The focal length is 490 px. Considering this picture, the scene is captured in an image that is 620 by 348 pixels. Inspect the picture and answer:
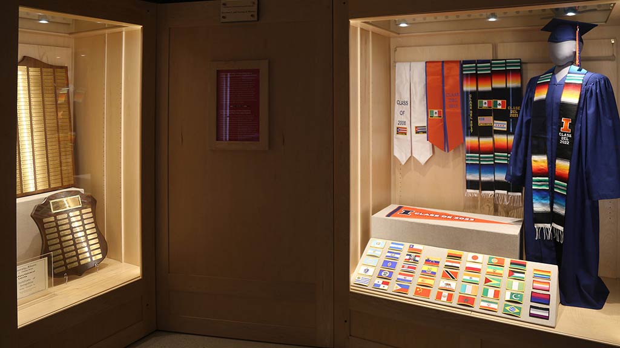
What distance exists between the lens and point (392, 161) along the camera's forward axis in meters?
3.46

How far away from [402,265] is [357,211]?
1.40 ft

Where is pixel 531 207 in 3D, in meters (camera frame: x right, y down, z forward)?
(1.31, 0.20, 2.92)

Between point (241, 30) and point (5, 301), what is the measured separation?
193 centimetres

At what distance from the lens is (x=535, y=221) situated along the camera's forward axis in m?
2.89

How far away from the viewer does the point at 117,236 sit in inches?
126

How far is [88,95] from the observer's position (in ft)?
9.73

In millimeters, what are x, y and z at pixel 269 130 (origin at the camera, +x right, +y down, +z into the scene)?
(-248, -268, 3035)

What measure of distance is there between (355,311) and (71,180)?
186 centimetres

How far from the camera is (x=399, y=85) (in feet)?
11.1

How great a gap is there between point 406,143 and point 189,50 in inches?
61.4

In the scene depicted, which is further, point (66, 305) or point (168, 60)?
point (168, 60)

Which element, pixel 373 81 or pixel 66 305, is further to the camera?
pixel 373 81

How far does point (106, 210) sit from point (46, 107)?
30.0 inches

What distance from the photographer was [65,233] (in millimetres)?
2893

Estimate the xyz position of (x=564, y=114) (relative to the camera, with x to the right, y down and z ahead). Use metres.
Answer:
(1.43, -0.33, 2.78)

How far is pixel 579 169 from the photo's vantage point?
2727 millimetres

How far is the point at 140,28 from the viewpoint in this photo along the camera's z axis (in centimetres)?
311

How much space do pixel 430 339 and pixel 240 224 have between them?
1.32m

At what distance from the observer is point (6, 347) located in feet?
7.57
